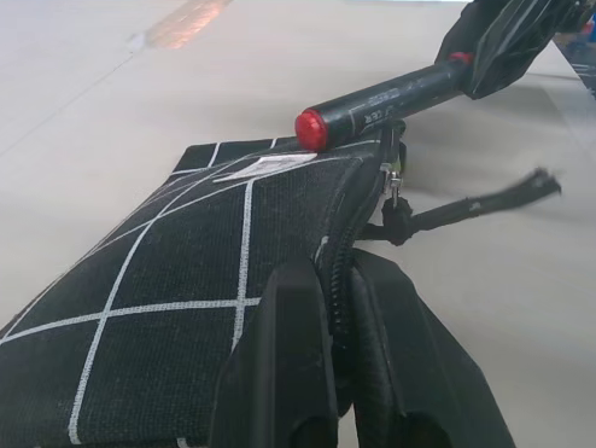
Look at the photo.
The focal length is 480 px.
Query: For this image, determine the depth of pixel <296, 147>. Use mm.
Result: Depth: 214 mm.
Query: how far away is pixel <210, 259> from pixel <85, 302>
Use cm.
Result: Straight line: 3.4 cm.
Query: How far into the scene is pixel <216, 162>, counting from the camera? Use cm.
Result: About 27.3 cm from the camera.
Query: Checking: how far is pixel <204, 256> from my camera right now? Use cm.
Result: Its depth is about 12.1 cm.
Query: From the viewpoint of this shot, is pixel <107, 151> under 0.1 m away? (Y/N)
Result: N
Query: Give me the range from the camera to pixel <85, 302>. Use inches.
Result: Pixel <85, 302> sits about 4.7 in away.
